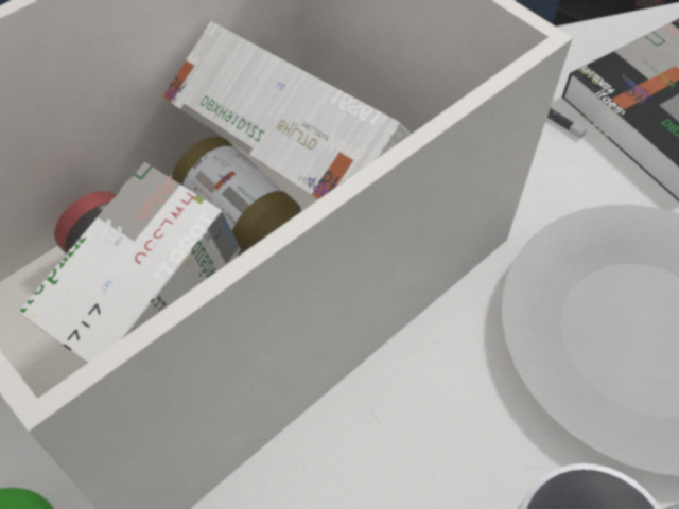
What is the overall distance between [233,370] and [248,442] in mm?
111

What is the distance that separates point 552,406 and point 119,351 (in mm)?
330

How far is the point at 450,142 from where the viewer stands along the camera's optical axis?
452 mm

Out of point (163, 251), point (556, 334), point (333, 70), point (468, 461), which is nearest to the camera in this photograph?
point (163, 251)

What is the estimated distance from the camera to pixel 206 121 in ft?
1.91

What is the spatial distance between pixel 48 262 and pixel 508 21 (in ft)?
1.34

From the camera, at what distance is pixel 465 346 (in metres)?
0.61

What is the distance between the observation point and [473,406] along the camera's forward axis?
577 mm

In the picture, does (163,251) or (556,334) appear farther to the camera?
(556,334)

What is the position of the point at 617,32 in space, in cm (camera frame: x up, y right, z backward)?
(23.7, 29.7, -81.8)

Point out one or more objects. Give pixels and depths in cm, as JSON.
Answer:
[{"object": "bottle", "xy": [236, 190], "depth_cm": 60.8}, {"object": "plate", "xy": [657, 340], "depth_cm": 60.5}, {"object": "box", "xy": [280, 112], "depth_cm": 54.9}]

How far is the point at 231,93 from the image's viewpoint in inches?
22.71

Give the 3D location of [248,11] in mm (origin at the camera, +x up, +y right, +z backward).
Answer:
(199, -74, -634)

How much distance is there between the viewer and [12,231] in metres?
0.61

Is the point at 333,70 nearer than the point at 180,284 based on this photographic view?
No

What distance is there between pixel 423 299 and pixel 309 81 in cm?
19.0

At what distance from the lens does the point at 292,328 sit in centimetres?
46.2

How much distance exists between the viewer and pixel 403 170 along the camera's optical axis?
432 mm
